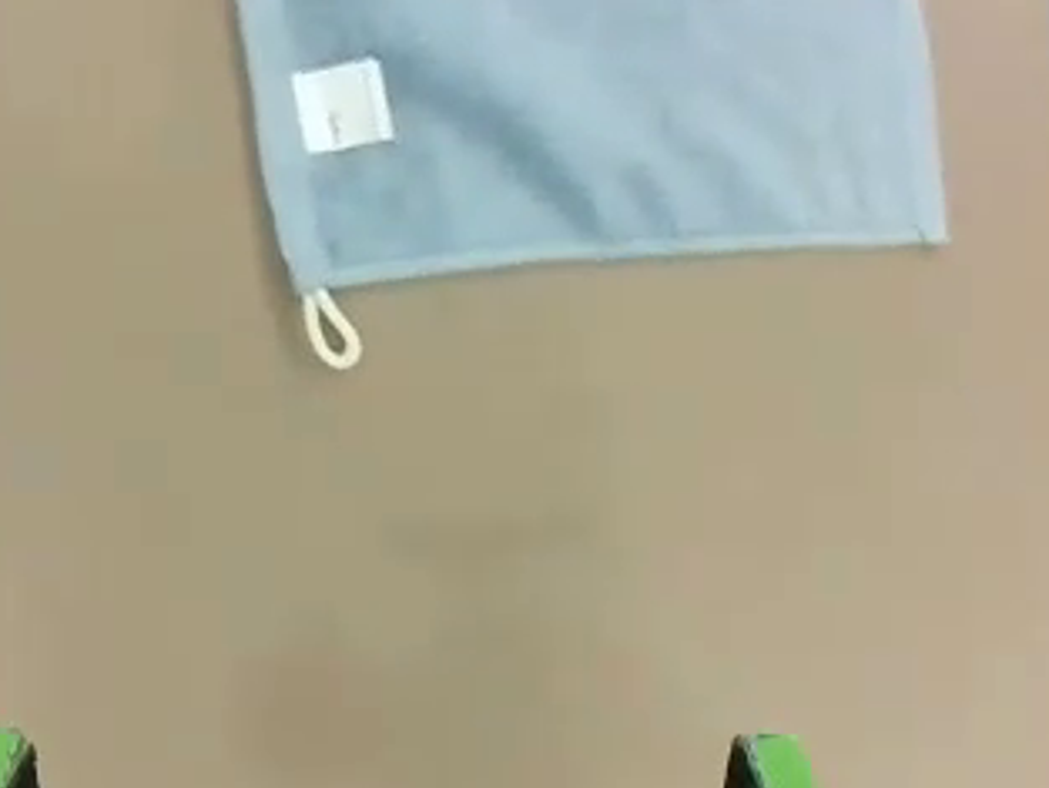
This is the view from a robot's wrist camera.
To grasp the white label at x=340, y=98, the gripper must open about 3.6 cm.
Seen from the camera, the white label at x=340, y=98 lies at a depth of 46.0 cm.
